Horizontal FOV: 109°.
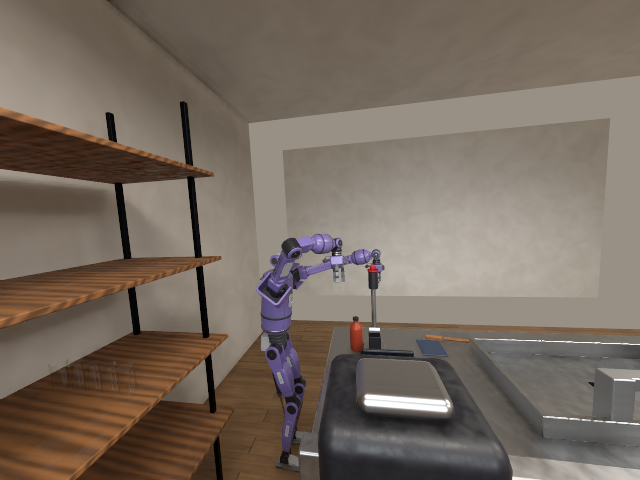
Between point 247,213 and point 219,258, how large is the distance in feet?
6.96

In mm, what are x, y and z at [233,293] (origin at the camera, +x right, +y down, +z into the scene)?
(-1111, 687, 2954)

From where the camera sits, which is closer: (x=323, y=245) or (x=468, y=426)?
(x=468, y=426)

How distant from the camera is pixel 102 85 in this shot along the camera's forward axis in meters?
1.49

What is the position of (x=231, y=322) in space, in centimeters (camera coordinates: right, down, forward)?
(-111.1, 103.5, 288.8)

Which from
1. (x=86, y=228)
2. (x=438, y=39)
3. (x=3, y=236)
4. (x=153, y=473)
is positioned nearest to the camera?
(x=3, y=236)

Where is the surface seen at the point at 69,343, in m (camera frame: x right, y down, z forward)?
(-1.392, 0.575, 1.278)

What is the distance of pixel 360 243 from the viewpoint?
5.18 meters

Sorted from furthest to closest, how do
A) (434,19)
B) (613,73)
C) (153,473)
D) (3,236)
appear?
(613,73) > (434,19) > (153,473) > (3,236)

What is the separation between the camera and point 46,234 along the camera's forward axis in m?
1.20

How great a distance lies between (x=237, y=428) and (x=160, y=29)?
10.954 feet

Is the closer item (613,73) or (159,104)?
(159,104)

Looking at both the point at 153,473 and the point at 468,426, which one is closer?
the point at 468,426

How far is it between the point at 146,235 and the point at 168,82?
1.37 metres

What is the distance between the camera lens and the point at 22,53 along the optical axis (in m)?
1.13

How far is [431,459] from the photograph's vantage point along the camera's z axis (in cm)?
50.5

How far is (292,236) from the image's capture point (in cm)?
542.3

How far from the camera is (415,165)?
4.84 m

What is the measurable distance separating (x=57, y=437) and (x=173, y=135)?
2.09m

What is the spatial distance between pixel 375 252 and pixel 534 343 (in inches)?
43.01

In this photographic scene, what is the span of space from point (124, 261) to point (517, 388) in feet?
6.99

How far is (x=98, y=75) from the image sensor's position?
1466mm

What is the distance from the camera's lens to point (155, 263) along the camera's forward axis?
4.053ft
